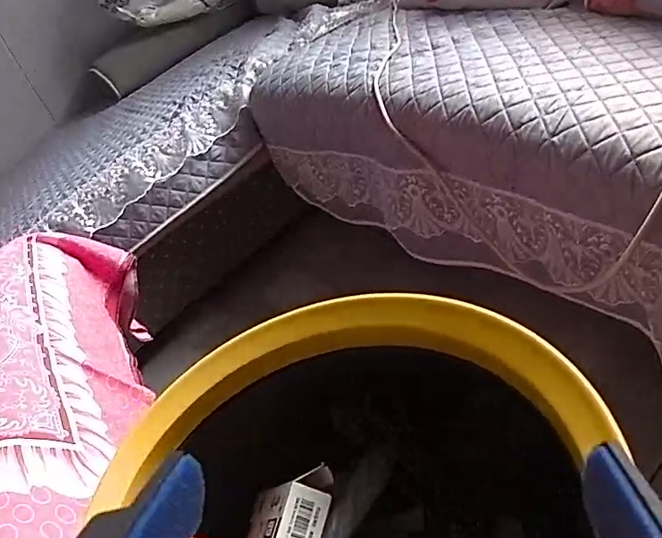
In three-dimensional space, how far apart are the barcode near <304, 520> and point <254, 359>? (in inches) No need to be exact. 4 inches
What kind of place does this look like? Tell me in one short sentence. It looks like a living room with a cushioned corner sofa.
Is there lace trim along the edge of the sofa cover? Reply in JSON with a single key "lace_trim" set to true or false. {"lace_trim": true}
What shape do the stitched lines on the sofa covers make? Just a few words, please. Diamonds
